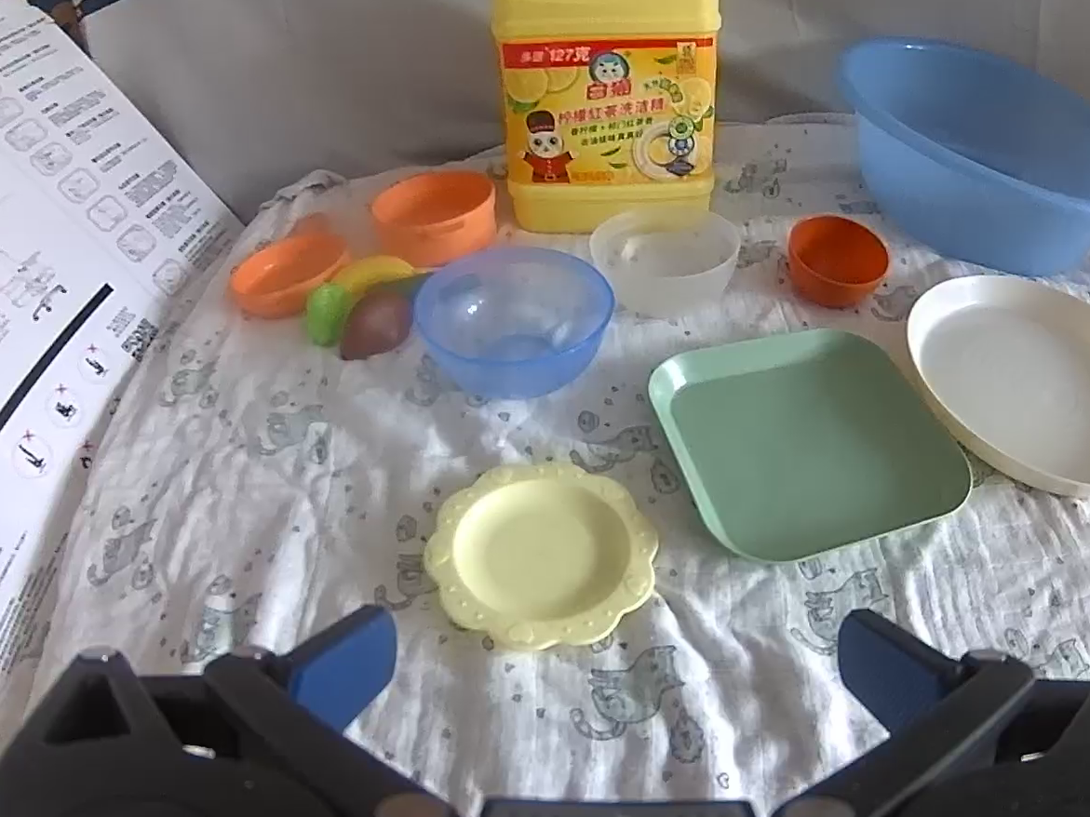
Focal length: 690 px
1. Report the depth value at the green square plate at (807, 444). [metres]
0.341 metres
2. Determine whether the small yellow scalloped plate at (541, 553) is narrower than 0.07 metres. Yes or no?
no
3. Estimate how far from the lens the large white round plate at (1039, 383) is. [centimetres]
36.7 centimetres
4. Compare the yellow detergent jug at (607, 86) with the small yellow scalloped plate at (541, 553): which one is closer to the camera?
the small yellow scalloped plate
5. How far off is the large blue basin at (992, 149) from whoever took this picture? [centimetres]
54.0 centimetres
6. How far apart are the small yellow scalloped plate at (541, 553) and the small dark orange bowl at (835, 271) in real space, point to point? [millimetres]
275 millimetres
